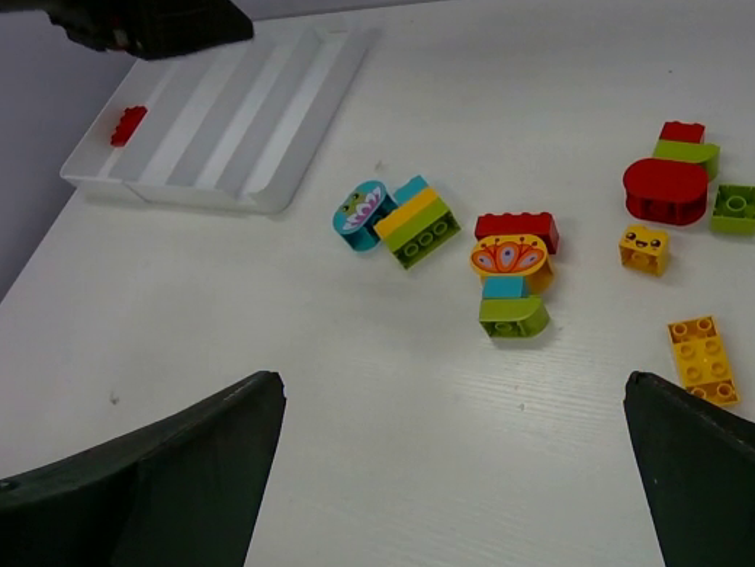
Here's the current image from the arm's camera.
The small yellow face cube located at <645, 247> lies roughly 30.7 cm from the fingertips.
